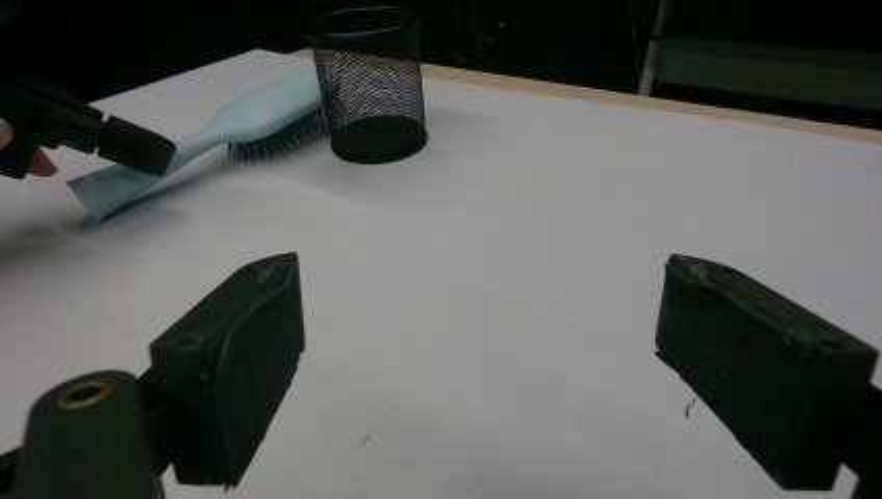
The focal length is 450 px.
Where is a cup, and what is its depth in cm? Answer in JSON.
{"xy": [362, 38], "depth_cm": 29.8}
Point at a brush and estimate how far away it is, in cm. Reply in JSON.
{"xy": [271, 121], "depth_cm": 35.7}
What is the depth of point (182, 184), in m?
0.353
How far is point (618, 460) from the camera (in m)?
0.169
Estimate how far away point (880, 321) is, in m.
0.211
